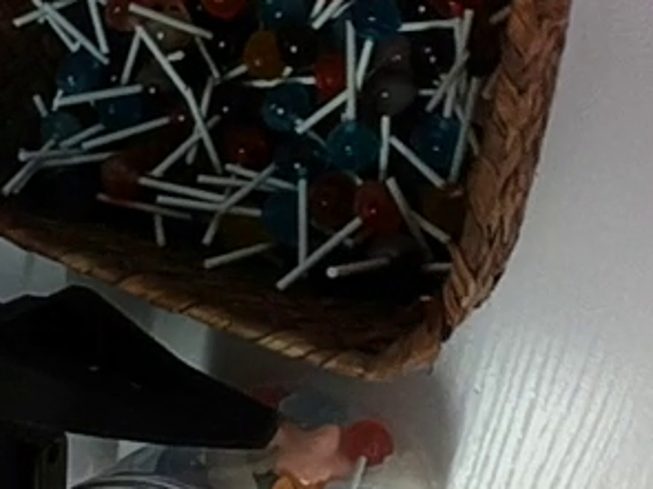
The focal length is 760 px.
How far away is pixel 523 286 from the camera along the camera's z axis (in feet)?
0.708

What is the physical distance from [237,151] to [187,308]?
0.249 ft

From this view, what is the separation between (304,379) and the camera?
9.52 inches

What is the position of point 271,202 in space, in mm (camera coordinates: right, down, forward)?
(-15, -12, 212)

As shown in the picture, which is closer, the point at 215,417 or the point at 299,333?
the point at 299,333

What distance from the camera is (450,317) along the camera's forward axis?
14.4cm

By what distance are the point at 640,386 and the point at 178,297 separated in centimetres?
13.4

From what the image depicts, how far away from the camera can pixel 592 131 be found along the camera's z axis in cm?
20.5

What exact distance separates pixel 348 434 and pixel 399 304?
0.169 feet

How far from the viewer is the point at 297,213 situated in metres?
0.209

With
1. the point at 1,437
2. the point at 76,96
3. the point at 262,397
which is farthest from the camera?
the point at 262,397

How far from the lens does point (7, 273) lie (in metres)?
0.283

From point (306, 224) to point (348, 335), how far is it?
0.050m

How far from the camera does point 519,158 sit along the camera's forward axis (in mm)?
167

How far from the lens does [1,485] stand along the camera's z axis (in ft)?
0.597

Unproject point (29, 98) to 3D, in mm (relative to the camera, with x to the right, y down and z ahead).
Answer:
(-93, -45, 224)

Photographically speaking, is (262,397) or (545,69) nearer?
(545,69)
